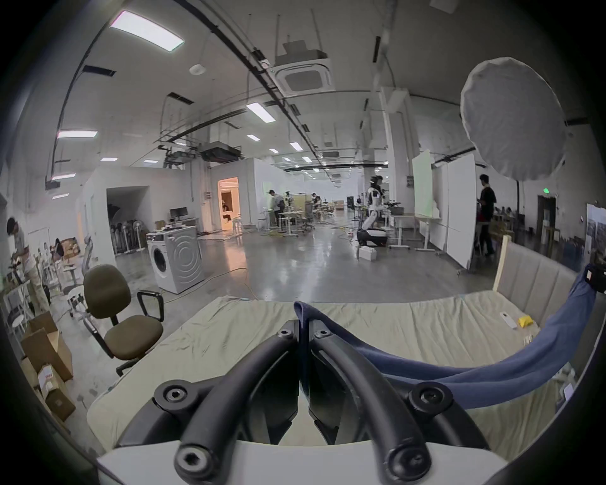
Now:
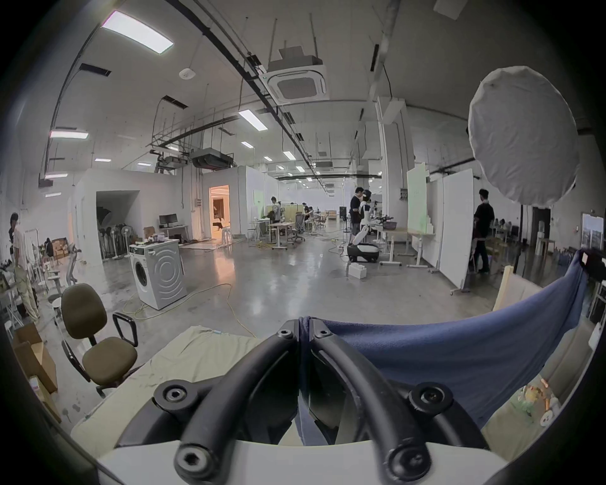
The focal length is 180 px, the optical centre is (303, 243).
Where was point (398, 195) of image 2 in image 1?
[404, 182]
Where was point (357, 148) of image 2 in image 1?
[363, 138]
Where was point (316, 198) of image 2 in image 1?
[323, 188]
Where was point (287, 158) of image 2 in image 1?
[294, 150]
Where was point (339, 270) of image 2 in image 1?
[350, 254]
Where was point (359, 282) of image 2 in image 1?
[369, 263]
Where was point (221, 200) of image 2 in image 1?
[229, 193]
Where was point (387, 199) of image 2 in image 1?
[394, 186]
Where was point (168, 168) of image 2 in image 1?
[176, 162]
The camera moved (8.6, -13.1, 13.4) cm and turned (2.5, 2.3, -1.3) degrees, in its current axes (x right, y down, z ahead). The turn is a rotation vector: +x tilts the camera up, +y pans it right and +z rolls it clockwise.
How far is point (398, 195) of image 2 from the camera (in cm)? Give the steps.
Same point in image 1: (404, 182)
Lens distortion: too large to triangulate
Estimated depth ≈ 496.3 cm
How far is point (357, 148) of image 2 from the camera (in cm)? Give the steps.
Same point in image 1: (363, 138)
Lens distortion: too large to triangulate
Estimated depth ≈ 658.7 cm
